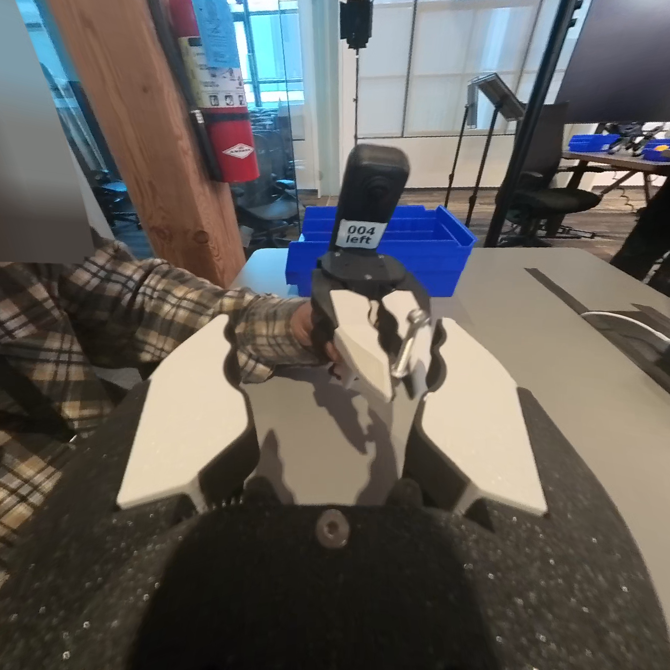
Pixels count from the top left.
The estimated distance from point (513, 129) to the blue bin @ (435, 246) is 530.6 centimetres.
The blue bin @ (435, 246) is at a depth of 41.8 centimetres.
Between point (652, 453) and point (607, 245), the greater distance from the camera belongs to point (607, 245).
